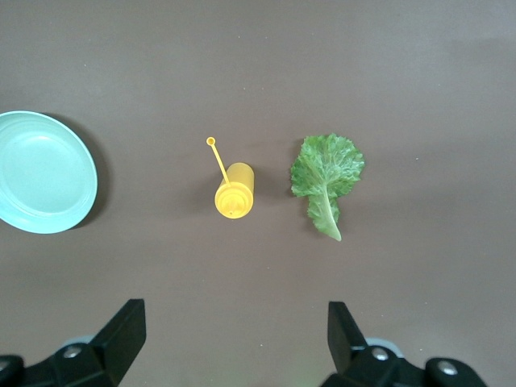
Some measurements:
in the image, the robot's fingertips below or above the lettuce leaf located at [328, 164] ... below
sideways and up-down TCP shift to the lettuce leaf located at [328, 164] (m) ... 0.124 to the right, 0.068 up
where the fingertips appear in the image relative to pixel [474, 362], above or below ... above
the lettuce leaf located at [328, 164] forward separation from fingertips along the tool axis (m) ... 0.344
